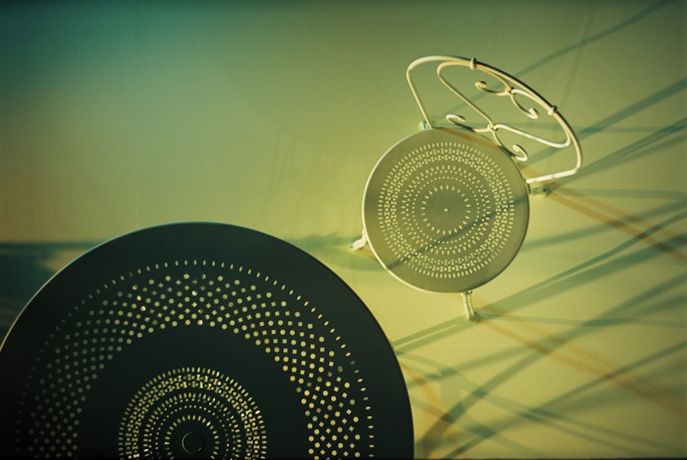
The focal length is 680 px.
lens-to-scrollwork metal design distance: 1.47 metres
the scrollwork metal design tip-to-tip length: 0.39 metres
